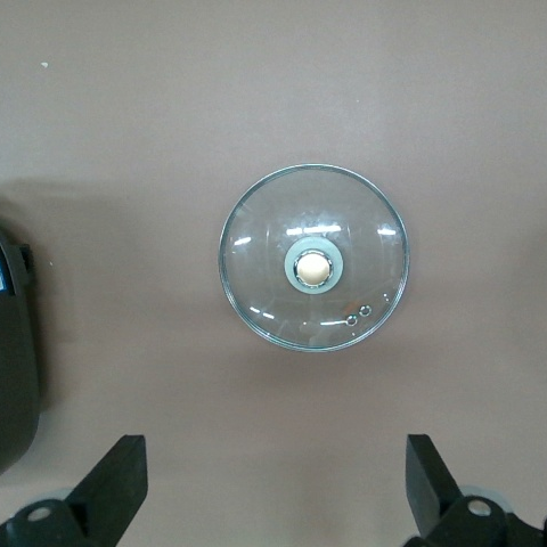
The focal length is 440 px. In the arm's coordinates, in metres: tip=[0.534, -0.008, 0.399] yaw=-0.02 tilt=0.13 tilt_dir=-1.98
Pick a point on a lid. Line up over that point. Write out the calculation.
Lid: at (313, 256)
Where the gripper would land: (311, 268)
Error right in the image ≈ 0.003 m
Error up in the image ≈ 0.012 m
Image right, in the arm's axes = (cos(yaw), sin(yaw)) = (cos(-0.02), sin(-0.02)) = (1.000, -0.020)
Image up, in the arm's axes = (-sin(yaw), cos(yaw)) = (0.020, 1.000)
Move = error right * image right + error up * image up = 0.003 * (1.000, -0.020) + 0.012 * (0.020, 1.000) = (0.003, 0.012) m
New position = tip + move = (0.534, -0.008) + (0.003, 0.012) = (0.537, 0.004) m
Length of the move = sqrt(0.003^2 + 0.012^2) = 0.012 m
Lined up already (within 0.02 m)? 0.012 < 0.02, so yes
